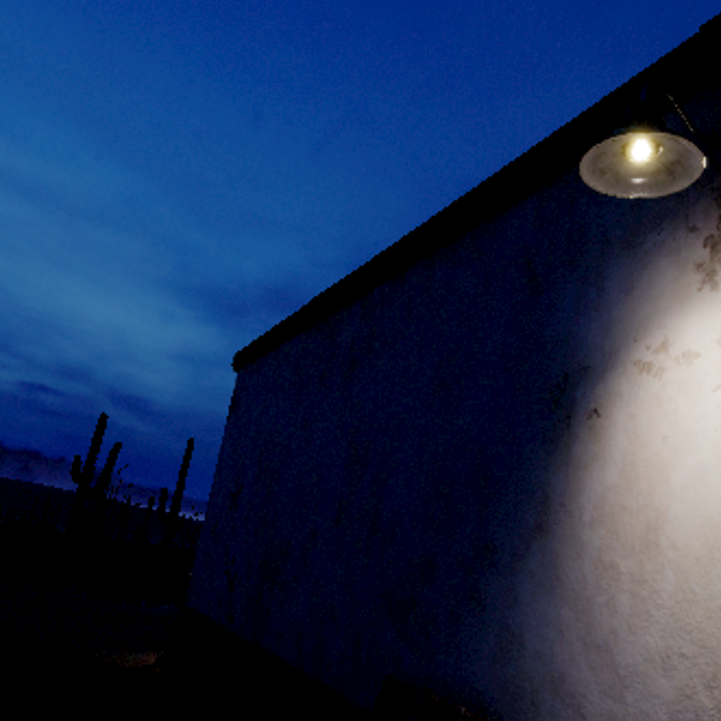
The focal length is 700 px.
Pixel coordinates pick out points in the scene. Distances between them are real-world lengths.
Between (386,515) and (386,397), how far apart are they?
94 centimetres

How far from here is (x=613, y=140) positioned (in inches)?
103

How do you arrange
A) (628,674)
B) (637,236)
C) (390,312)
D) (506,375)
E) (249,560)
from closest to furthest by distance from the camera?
(628,674), (637,236), (506,375), (390,312), (249,560)

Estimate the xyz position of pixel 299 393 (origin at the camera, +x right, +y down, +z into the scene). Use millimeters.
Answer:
(-612, 335, 7337)

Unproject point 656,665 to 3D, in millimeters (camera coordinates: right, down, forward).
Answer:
(1127, 1149, 2636)

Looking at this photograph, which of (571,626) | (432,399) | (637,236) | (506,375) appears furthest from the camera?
(432,399)

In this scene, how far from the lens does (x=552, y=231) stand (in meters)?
3.96

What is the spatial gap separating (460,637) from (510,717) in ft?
1.82

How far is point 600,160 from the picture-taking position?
2.75 meters

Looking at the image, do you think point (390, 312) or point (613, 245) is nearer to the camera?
point (613, 245)

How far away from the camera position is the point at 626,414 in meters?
3.09

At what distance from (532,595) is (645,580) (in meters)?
0.70

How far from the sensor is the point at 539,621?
3.26 meters

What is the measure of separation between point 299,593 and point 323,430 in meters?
1.41

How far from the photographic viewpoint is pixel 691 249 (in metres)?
2.98

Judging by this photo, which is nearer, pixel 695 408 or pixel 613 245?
pixel 695 408

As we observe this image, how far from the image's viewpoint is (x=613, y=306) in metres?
3.34

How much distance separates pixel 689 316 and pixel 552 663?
1.64m

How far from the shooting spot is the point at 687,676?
8.23 ft

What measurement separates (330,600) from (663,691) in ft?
10.3

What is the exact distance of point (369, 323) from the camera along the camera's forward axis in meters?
6.11

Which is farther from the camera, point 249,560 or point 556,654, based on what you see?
point 249,560

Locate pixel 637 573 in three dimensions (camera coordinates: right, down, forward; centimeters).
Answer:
(113, 86, 282)
